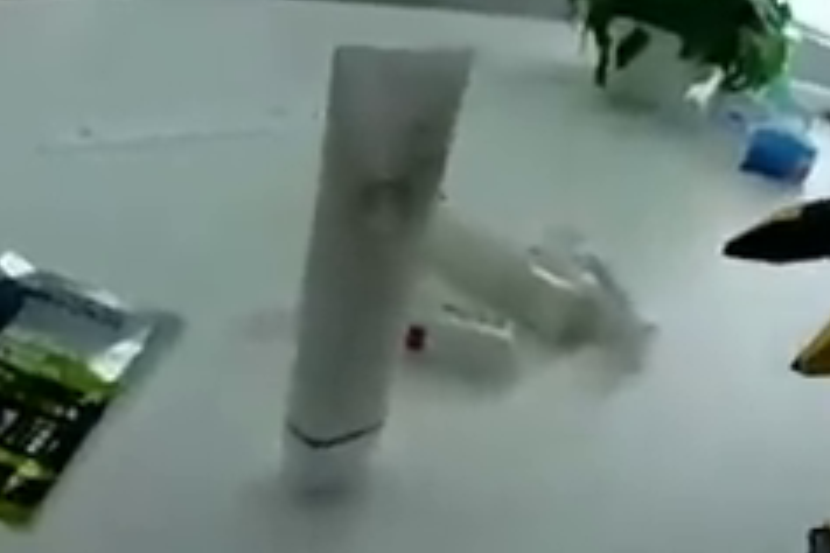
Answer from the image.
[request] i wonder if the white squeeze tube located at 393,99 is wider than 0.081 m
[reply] Nope.
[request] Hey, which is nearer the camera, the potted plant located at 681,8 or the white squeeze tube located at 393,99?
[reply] The white squeeze tube.
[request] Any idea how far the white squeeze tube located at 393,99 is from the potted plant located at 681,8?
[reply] 0.901 m.
